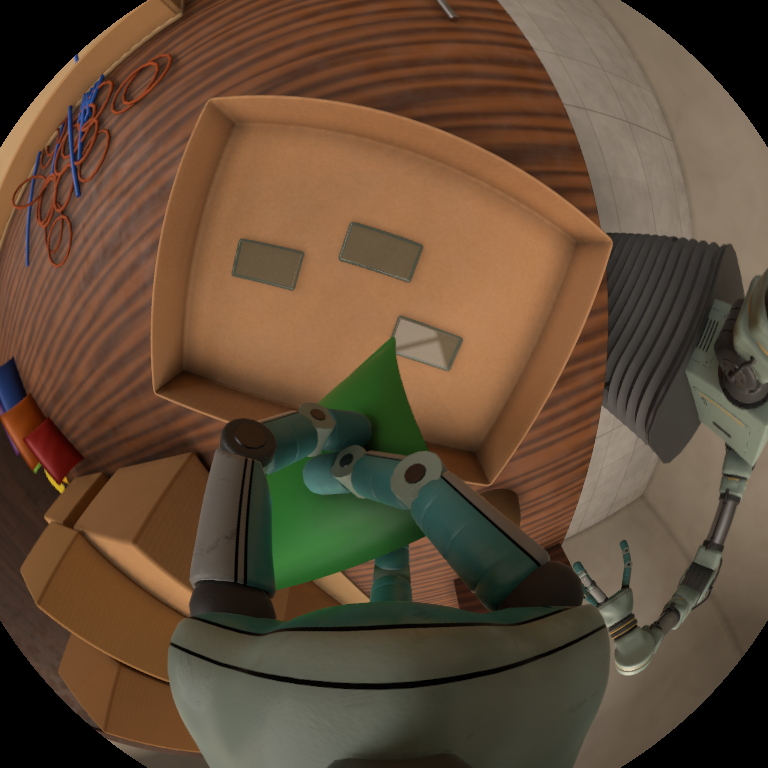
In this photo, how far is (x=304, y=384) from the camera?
361 mm

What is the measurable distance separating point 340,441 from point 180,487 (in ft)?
1.37

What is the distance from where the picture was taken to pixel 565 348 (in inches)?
11.14

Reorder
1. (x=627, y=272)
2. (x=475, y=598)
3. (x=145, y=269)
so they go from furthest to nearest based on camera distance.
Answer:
(x=475, y=598), (x=627, y=272), (x=145, y=269)

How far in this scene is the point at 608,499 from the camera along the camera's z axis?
180.0 centimetres

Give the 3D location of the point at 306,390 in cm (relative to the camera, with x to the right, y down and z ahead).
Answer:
(-10.7, 0.9, 36.4)

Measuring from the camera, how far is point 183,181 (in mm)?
182

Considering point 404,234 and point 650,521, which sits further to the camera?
point 650,521

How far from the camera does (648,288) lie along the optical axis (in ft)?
1.19

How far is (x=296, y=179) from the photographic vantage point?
0.25m

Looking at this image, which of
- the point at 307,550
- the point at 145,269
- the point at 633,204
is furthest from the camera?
the point at 633,204

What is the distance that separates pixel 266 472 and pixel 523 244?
1.203 feet

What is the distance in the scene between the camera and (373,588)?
0.10 metres

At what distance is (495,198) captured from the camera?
26.2 centimetres

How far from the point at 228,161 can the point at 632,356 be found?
0.75m

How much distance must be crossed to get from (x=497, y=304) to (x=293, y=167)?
31.0 centimetres

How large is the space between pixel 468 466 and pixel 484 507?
35.7cm

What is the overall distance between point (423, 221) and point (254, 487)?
31.6cm

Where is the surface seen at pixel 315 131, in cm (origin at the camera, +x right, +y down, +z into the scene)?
(-8.2, -30.3, 21.8)

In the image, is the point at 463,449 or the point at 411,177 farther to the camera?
the point at 463,449

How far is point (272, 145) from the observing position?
221 millimetres

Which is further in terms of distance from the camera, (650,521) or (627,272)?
(650,521)

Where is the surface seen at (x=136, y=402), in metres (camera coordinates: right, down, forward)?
(-0.475, 0.036, 0.368)
